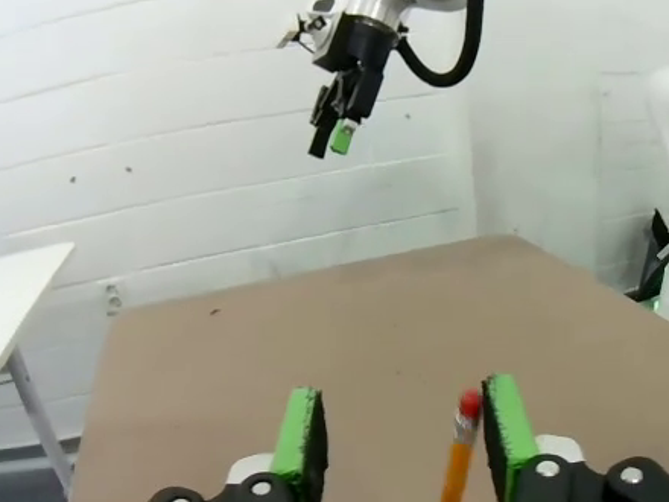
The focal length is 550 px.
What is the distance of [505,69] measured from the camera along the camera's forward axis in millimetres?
1722

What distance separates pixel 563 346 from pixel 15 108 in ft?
5.19

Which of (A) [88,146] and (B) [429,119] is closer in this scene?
(A) [88,146]

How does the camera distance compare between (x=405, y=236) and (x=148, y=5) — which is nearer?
(x=148, y=5)

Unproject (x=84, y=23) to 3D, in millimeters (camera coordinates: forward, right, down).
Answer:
(1400, -737, -656)

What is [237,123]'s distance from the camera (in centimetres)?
160.3

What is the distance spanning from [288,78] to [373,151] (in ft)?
1.16

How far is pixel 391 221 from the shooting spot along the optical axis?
5.923 feet

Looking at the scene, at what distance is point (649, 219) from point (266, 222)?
156.6 cm

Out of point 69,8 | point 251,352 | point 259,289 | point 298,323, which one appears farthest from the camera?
point 69,8

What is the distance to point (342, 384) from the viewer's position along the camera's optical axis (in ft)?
1.62

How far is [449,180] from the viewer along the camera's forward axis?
1.80 metres

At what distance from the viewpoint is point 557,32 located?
1.73 m

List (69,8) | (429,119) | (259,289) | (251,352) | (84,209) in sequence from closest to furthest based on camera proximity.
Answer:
(251,352), (259,289), (69,8), (84,209), (429,119)

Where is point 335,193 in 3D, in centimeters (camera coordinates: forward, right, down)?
(173.7, 0.1, -18.0)

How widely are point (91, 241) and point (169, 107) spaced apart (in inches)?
18.68

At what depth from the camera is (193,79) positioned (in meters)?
1.53

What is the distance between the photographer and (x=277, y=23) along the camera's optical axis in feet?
5.04

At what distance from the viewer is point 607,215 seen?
199.4 cm

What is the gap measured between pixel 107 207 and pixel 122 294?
0.936ft

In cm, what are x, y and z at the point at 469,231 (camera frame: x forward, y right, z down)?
(187.3, 46.5, -6.7)

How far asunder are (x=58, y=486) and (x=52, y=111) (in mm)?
1232

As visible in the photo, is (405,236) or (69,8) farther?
(405,236)
